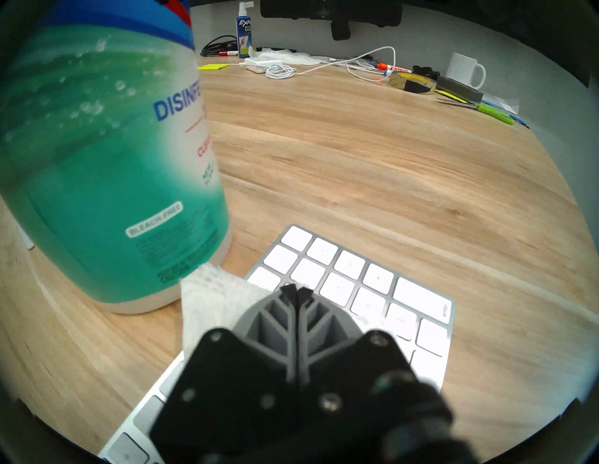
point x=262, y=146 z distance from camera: 25.3 centimeters
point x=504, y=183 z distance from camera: 22.6 centimeters
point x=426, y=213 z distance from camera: 18.3 centimeters
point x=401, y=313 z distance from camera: 11.7 centimeters
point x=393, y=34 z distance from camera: 64.9 centimeters
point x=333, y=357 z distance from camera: 7.0 centimeters
